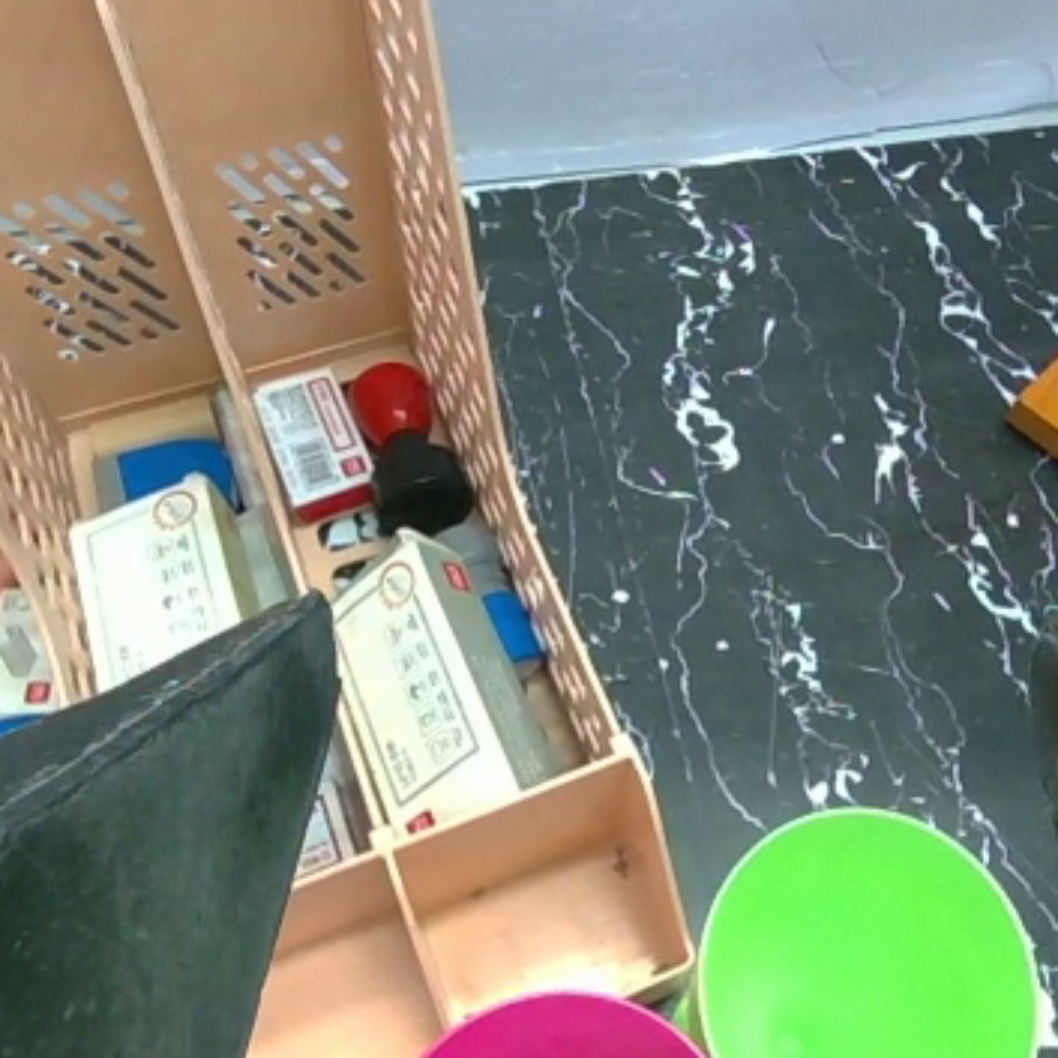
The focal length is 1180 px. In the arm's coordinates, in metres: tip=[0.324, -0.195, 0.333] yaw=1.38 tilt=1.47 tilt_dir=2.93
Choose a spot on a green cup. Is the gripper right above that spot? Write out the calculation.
Green cup: at (864, 1005)
Where the gripper would land: (579, 1052)
Offset right in the image ≈ 0.077 m
Offset up in the image ≈ -0.001 m
Image right, in the arm's axes = (cos(yaw), sin(yaw)) = (cos(1.38), sin(1.38)) = (0.190, 0.982)
Image up, in the arm's axes = (-sin(yaw), cos(yaw)) = (-0.982, 0.190)
Move = offset right × image right + offset up × image up = 0.077 × (0.190, 0.982) + (-0.001) × (-0.982, 0.190) = (0.016, 0.075) m
Goal = tip + move = (0.324, -0.195) + (0.016, 0.075) = (0.340, -0.120) m
Length of the move = √(0.016² + 0.075²) = 0.077 m
Lined up (within 0.02 m)? 0.077 ≥ 0.02, so no
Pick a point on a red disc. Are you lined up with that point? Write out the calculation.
Red disc: at (391, 394)
Where the gripper would land: (579, 1052)
Offset right in the image ≈ -0.099 m
Offset up in the image ≈ 0.257 m
Image right, in the arm's axes = (cos(yaw), sin(yaw)) = (cos(1.38), sin(1.38)) = (0.190, 0.982)
Image up, in the arm's axes = (-sin(yaw), cos(yaw)) = (-0.982, 0.190)
Move = offset right × image right + offset up × image up = -0.099 × (0.190, 0.982) + 0.257 × (-0.982, 0.190) = (-0.271, -0.048) m
Goal = tip + move = (0.324, -0.195) + (-0.271, -0.048) = (0.053, -0.243) m
Length of the move = √((-0.271)² + (-0.048)²) = 0.275 m
Lined up (within 0.02 m)? 0.275 ≥ 0.02, so no
